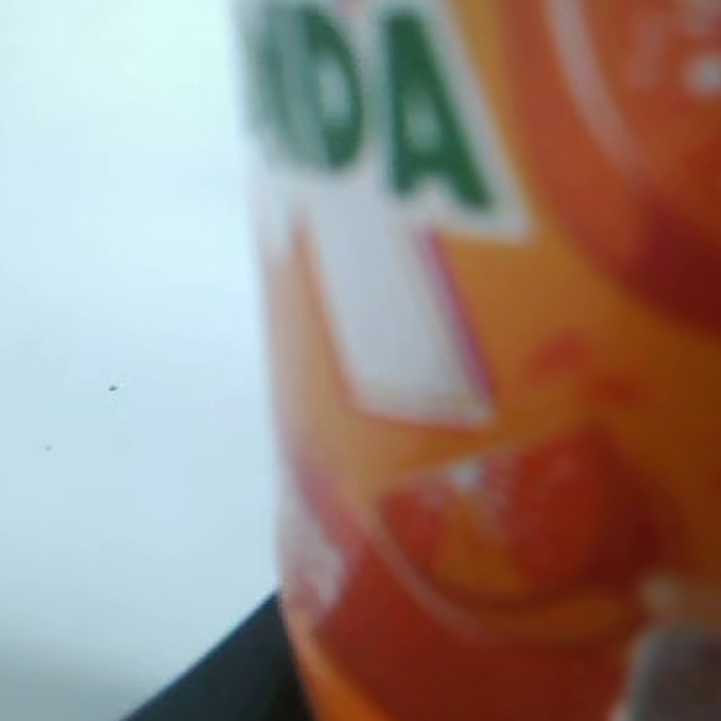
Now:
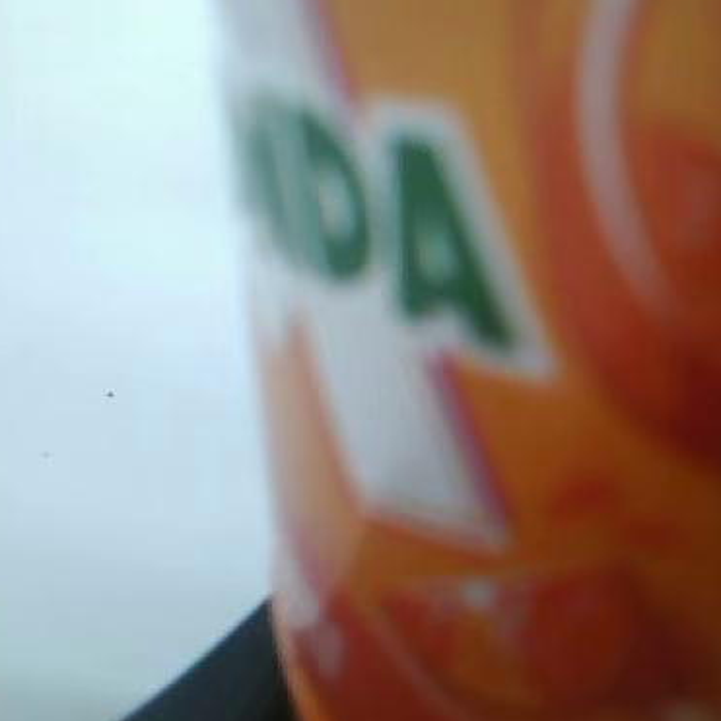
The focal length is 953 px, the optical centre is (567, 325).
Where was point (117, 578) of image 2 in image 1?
[127, 567]
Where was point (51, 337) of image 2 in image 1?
[61, 326]
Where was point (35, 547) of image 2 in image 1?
[45, 536]
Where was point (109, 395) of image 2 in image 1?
[112, 389]
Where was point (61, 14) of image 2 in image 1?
[71, 4]
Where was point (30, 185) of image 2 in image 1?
[40, 175]
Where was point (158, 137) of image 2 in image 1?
[168, 127]
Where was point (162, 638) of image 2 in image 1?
[171, 628]
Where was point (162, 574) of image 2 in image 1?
[171, 564]
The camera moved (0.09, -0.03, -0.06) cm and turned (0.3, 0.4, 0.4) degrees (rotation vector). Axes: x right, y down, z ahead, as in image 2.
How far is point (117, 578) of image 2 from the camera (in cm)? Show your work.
In image 1: (127, 567)
Lens distortion: small
Corrected for the turn = (127, 567) rotated by (-0.3, -0.4, -0.4) degrees = (120, 576)
Disparity in x = 120 - 117 = 3 px, too small to triangulate
Estimated depth ≈ 19.7 cm
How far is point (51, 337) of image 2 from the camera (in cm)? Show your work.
In image 1: (61, 326)
Lens distortion: small
Corrected for the turn = (61, 326) rotated by (-0.3, -0.4, -0.4) degrees = (52, 335)
Disparity in y = 335 - 337 = -2 px, too small to triangulate
Estimated depth ≈ 25.3 cm
